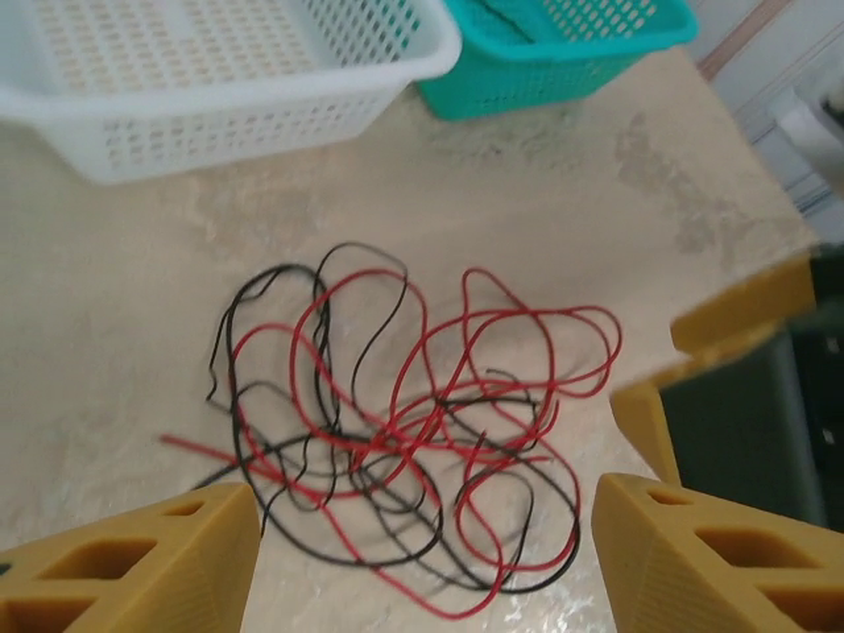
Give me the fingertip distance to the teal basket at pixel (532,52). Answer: 13.2 inches
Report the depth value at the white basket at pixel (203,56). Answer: 14.7 inches
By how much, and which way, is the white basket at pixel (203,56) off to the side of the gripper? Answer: left by 6.3 inches
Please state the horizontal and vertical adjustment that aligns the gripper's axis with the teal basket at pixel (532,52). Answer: right by 2.9 inches and up by 3.1 inches
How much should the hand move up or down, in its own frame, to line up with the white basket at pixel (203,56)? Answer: up by 3.0 inches
